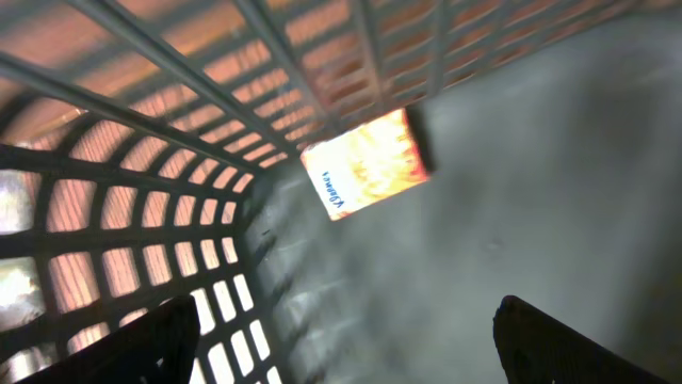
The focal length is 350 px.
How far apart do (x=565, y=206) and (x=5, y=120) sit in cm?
29.1

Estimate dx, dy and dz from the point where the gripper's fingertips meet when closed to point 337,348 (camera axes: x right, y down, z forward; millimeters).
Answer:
(-4, 81, 159)

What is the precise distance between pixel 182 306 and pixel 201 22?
88mm

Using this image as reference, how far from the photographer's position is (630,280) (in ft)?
0.73

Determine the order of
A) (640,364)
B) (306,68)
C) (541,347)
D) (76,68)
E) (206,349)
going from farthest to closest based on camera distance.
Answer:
(640,364) → (206,349) → (306,68) → (76,68) → (541,347)

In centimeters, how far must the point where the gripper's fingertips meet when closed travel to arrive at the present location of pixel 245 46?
10.2

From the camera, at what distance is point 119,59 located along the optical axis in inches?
4.43

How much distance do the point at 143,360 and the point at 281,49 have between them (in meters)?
0.12

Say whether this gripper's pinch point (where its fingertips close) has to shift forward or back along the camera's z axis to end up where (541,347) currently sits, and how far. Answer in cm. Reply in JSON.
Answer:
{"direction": "back", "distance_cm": 2.1}

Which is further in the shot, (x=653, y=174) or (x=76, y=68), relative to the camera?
(x=653, y=174)

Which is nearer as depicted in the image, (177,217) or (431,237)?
(177,217)

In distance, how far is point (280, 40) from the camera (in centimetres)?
13.3

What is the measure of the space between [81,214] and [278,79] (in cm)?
10.3

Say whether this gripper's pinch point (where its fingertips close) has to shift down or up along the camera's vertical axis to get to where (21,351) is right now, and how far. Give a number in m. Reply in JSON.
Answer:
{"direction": "down", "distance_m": 0.021}

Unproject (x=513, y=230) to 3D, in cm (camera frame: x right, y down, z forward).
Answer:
(11.7, 2.6, 23.8)

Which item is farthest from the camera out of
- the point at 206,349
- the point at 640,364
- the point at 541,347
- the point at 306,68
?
the point at 640,364

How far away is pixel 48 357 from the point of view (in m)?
0.12

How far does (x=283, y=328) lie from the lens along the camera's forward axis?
260mm

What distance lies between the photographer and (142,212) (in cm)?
17.7

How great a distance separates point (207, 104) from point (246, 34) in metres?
0.04

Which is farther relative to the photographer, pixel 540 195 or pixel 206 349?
pixel 540 195

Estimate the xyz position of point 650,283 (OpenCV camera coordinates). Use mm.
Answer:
(198, 58, 221)

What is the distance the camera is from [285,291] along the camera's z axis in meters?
0.26

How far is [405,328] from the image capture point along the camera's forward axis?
0.808 feet

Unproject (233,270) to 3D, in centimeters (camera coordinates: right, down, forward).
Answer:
(-7.8, 5.5, 24.5)

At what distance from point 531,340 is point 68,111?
16.1 cm

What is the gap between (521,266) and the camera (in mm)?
235
